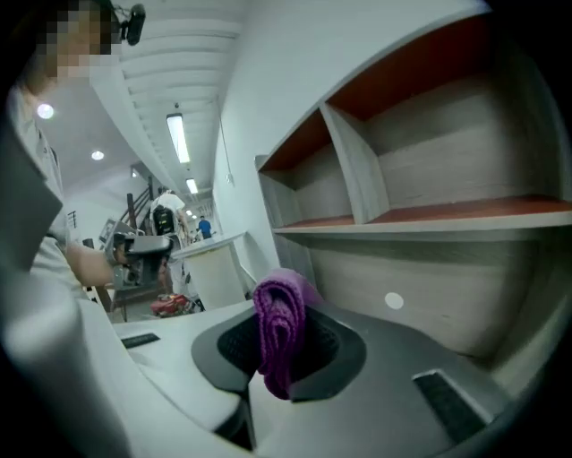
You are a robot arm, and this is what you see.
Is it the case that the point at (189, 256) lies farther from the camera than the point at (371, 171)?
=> Yes.
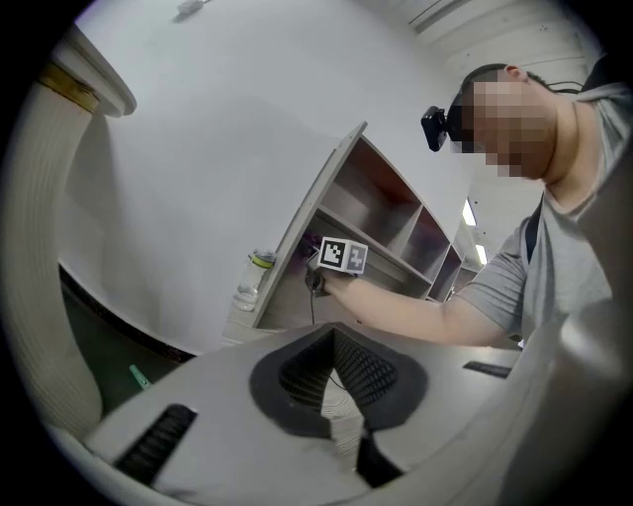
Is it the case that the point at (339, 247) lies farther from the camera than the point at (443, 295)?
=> No.
